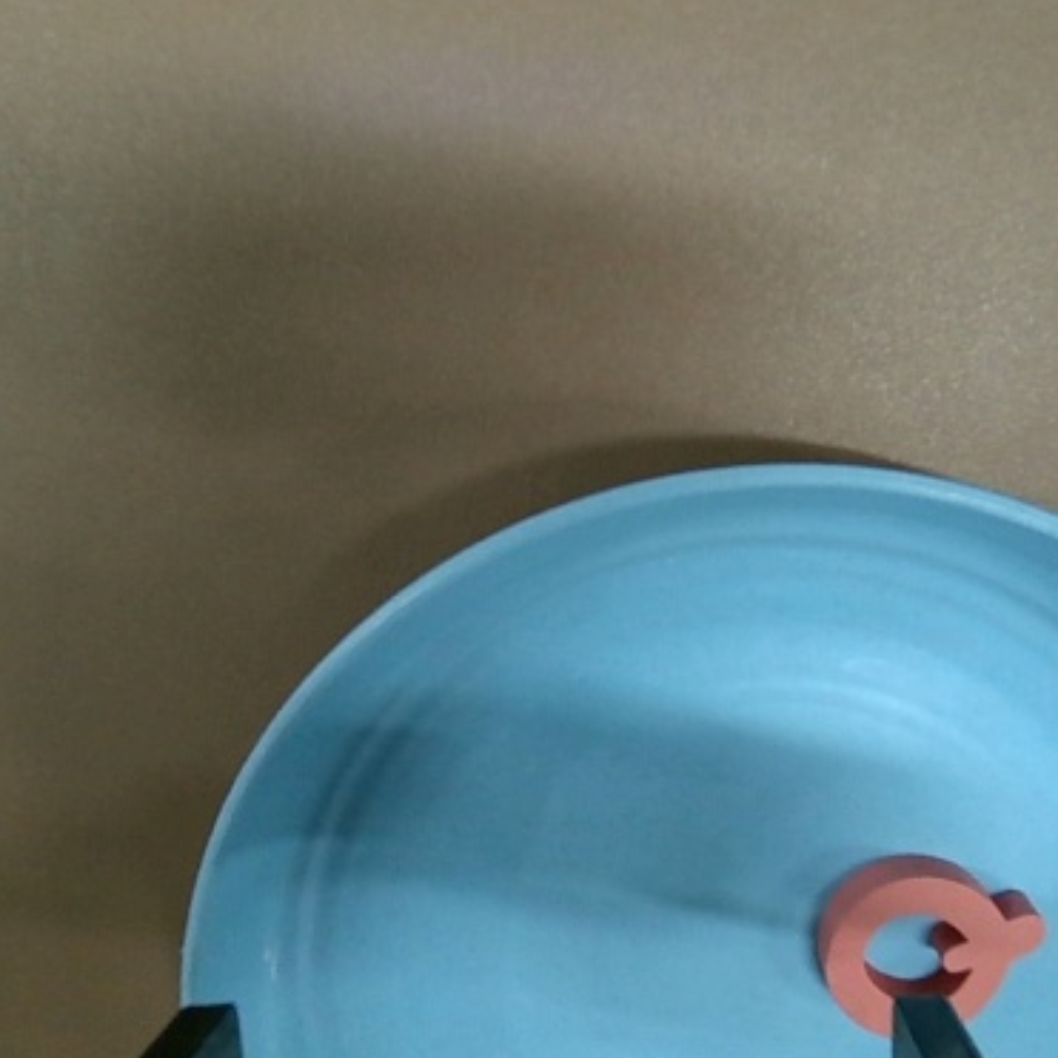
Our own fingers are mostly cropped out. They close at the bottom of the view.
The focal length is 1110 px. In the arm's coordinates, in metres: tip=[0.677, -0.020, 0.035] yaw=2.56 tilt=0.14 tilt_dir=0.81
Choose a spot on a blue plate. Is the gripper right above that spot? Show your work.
Blue plate: at (580, 779)
Where the gripper would land: (584, 900)
Offset right in the picture ~ 0.000 m
Offset up in the picture ~ 0.023 m
Picture right, in the arm's axes = (cos(yaw), sin(yaw)) = (cos(2.56), sin(2.56)) = (-0.836, 0.549)
Picture up, in the arm's axes = (-sin(yaw), cos(yaw)) = (-0.549, -0.836)
Move = offset right * picture right + offset up * picture up = 0.000 * (-0.836, 0.549) + 0.023 * (-0.549, -0.836) = (-0.013, -0.019) m
Goal = tip + move = (0.677, -0.020) + (-0.013, -0.019) = (0.664, -0.039) m
Length of the move = sqrt((-0.013)**2 + (-0.019)**2) = 0.023 m
Lined up (within 0.02 m)? 0.023 >= 0.02, so no
